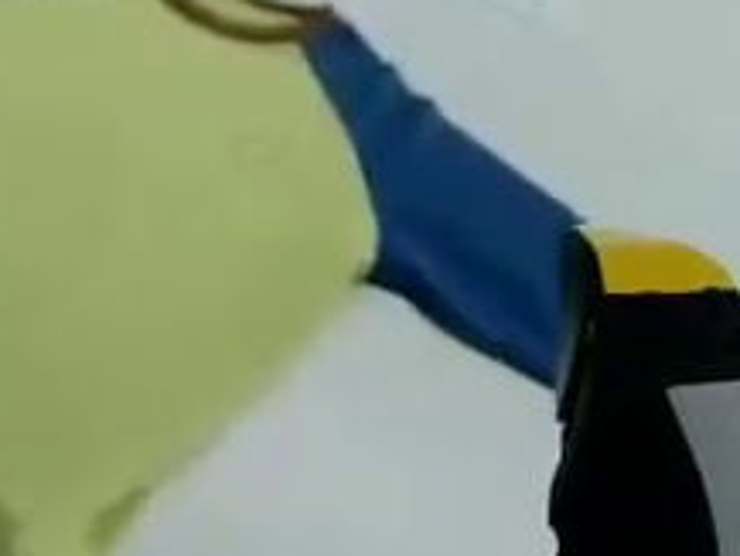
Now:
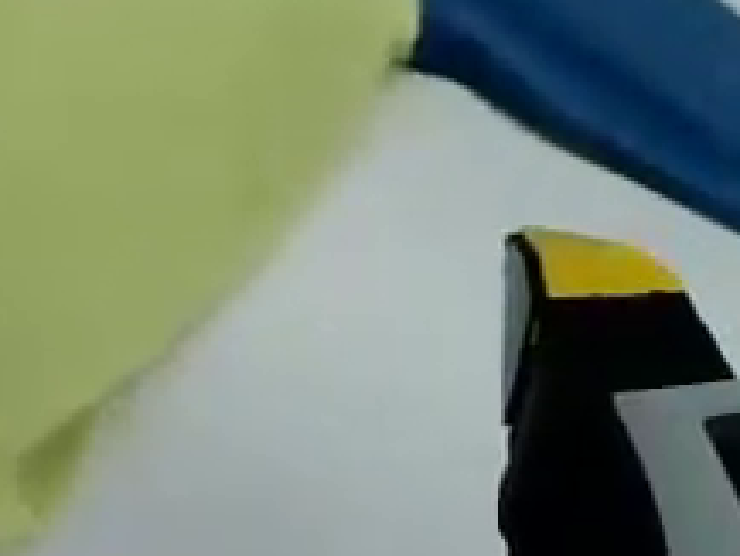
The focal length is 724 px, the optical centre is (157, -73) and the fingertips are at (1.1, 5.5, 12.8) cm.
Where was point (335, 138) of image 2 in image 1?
[307, 326]
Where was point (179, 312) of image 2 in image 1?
[194, 427]
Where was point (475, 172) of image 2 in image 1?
[413, 364]
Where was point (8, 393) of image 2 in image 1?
[83, 474]
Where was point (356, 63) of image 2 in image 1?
[326, 275]
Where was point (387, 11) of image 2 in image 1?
[353, 239]
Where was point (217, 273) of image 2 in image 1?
[224, 408]
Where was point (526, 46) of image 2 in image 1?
[460, 274]
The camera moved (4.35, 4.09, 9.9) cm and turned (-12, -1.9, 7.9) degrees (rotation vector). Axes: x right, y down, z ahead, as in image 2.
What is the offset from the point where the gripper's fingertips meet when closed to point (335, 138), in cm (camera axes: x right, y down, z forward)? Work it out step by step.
In image 1: (307, 326)
Lens distortion: too large to triangulate
Depth by eye ≈ 21.3 cm
Right of the camera ≈ 5.5 cm
Down from the camera ≈ 6.5 cm
Offset = (right, down, depth) - fingertips = (5.5, 6.5, 21.3) - (1.1, 5.5, 12.8) = (4.4, 1.0, 8.5) cm
Between the fingers? no
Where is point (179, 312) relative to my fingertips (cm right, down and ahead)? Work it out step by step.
In image 1: (194, 427)
Lens distortion: too large to triangulate
Depth by eye ≈ 17.2 cm
Right of the camera ≈ 0.6 cm
Down from the camera ≈ 10.2 cm
Offset = (right, down, depth) - fingertips = (0.6, 10.2, 17.2) - (1.1, 5.5, 12.8) = (-0.5, 4.7, 4.4) cm
Between the fingers? no
